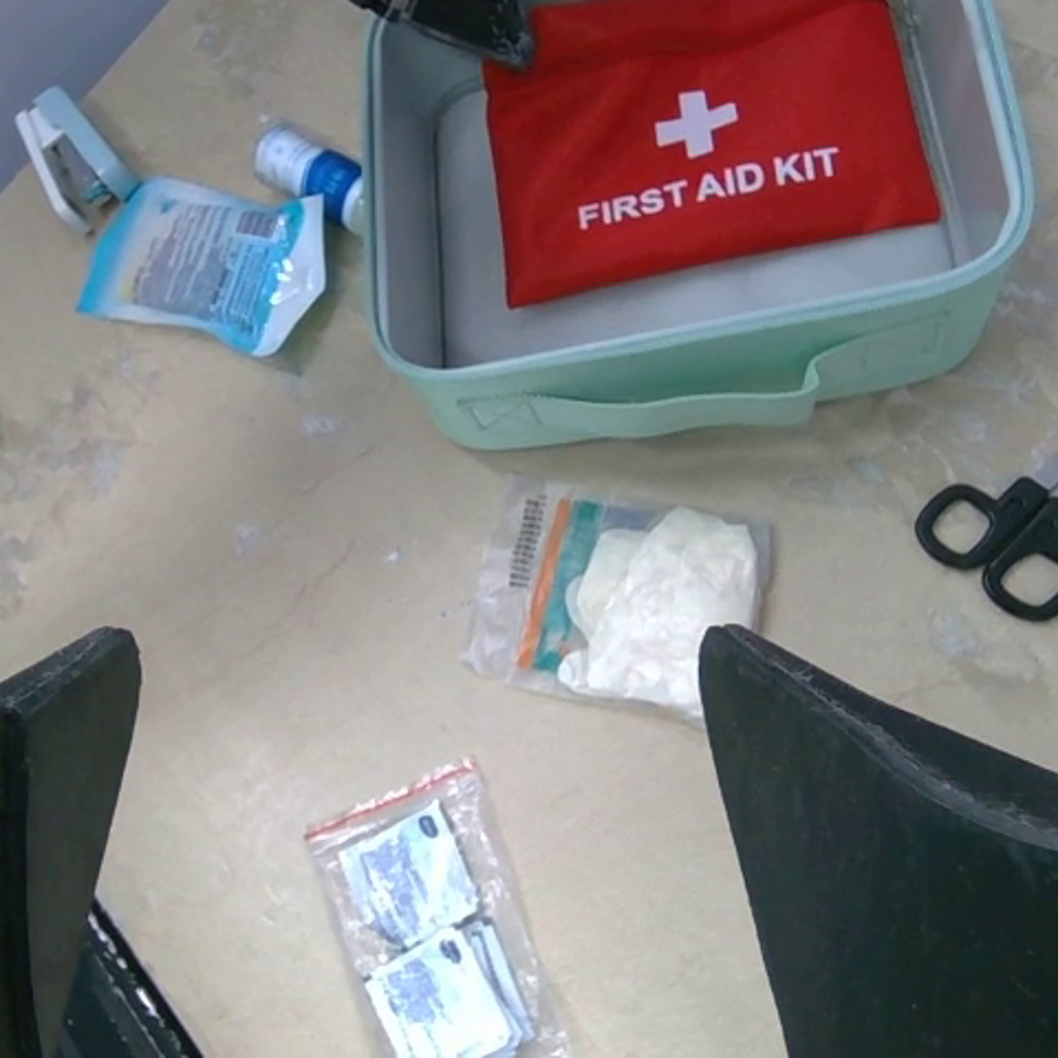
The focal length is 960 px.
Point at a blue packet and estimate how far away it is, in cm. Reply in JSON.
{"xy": [206, 258], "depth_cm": 54.2}
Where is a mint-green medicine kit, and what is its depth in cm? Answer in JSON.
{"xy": [724, 342], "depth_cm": 36.0}
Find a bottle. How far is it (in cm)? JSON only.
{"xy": [303, 166], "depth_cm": 51.8}
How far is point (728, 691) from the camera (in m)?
0.14
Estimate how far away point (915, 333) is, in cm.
36.0
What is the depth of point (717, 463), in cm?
42.6
